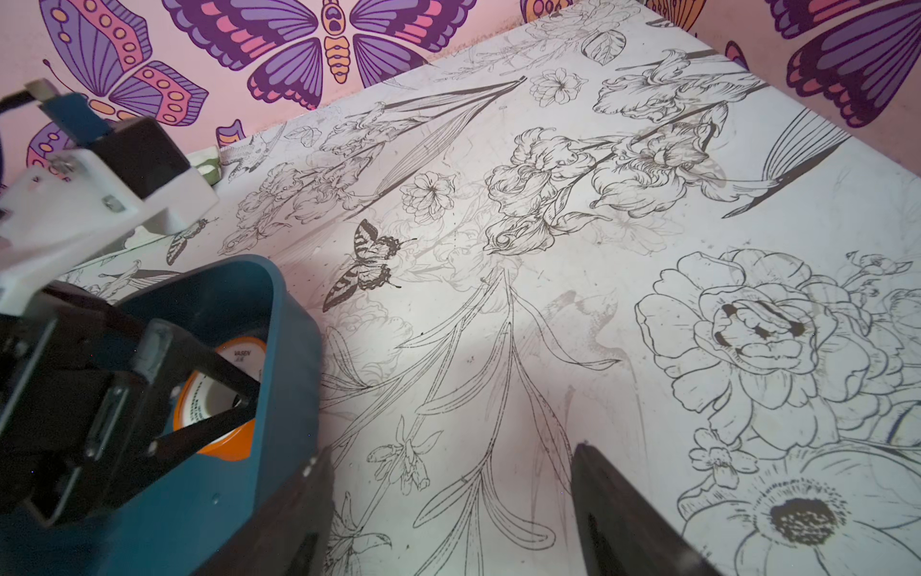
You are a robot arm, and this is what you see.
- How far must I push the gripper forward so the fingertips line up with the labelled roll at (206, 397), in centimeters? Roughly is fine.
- Roughly 7 centimeters
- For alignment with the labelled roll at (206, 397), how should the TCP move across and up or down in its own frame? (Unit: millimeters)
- Left: 137 millimeters / down: 45 millimeters
